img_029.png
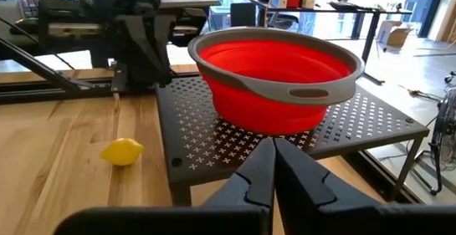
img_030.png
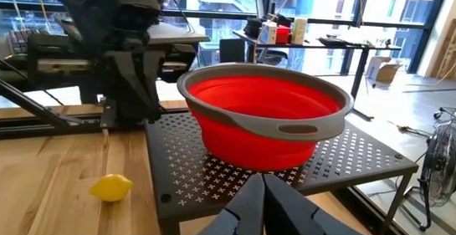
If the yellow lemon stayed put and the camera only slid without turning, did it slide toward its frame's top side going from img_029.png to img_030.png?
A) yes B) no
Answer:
A)
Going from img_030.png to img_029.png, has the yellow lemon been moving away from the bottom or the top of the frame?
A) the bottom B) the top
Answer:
A)
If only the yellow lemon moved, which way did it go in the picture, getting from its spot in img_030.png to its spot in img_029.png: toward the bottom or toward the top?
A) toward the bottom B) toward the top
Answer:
B)
